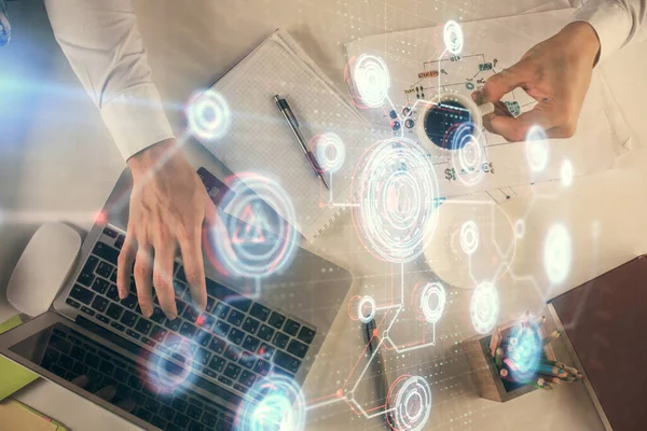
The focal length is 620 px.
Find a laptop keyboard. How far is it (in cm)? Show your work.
Pixel: (208, 335)
Endpoints: (77, 279), (301, 363)
Span in pixels = sqrt((301 - 77)**2 + (363 - 279)**2) = 239 px
Physical span ~ 26.8 cm
Distance from the camera = focal length * physical span / span in pixels = 620 * 26.8 / 239 = 69.5 cm
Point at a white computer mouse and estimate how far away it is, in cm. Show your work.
Pixel: (43, 268)
Endpoints: (19, 310), (67, 225)
Span in pixels = sqrt((67 - 19)**2 + (310 - 225)**2) = 98 px
Physical span ~ 10.9 cm
Distance from the camera = focal length * physical span / span in pixels = 620 * 10.9 / 98 = 69.0 cm
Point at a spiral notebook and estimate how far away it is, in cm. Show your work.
Pixel: (276, 138)
Endpoints: (255, 50), (332, 222)
Span in pixels = sqrt((332 - 255)**2 + (222 - 50)**2) = 188 px
Physical span ~ 23.4 cm
Distance from the camera = focal length * physical span / span in pixels = 620 * 23.4 / 188 = 77.2 cm
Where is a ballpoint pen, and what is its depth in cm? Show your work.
Pixel: (300, 137)
Endpoints: (277, 95), (328, 189)
Span in pixels = sqrt((328 - 277)**2 + (189 - 95)**2) = 107 px
Physical span ~ 13.1 cm
Distance from the camera = focal length * physical span / span in pixels = 620 * 13.1 / 107 = 75.9 cm
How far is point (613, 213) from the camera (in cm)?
85.6
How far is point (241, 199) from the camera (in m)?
0.744
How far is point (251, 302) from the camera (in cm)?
70.2
